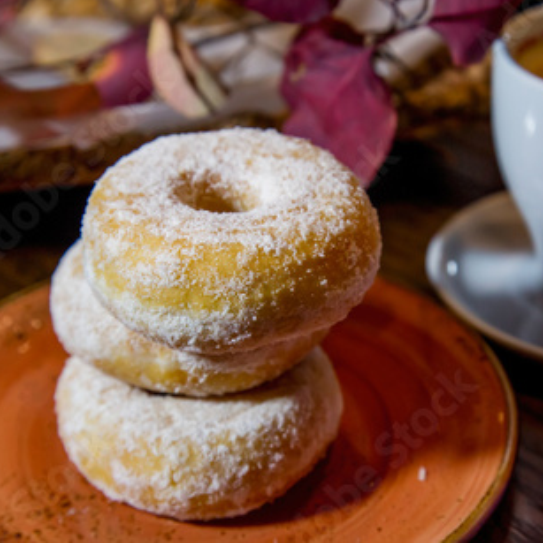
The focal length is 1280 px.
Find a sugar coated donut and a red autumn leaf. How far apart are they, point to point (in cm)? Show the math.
Sugar coated donut: at (230, 239), depth ~ 34.5 cm
Red autumn leaf: at (338, 98), depth ~ 45.8 cm
Difference across the image ~ 6.0 cm
Depth difference = 45.8 - 34.5 = 11.3 cm
Total distance = sqrt(difference across the image**2 + depth difference**2) = sqrt(6.0**2 + 11.3**2) = 12.8 cm
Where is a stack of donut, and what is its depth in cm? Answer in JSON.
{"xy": [207, 321], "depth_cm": 34.1}
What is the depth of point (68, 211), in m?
0.513
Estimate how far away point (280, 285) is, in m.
0.342
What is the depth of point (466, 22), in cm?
43.3
